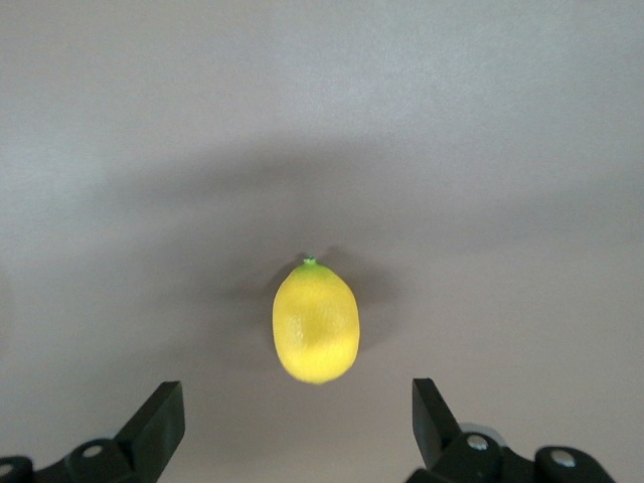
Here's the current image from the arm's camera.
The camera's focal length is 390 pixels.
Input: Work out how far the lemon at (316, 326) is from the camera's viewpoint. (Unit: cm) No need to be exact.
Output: Around 24cm.
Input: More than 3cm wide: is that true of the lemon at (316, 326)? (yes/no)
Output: Yes.
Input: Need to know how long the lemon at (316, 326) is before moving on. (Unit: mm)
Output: Around 80mm.
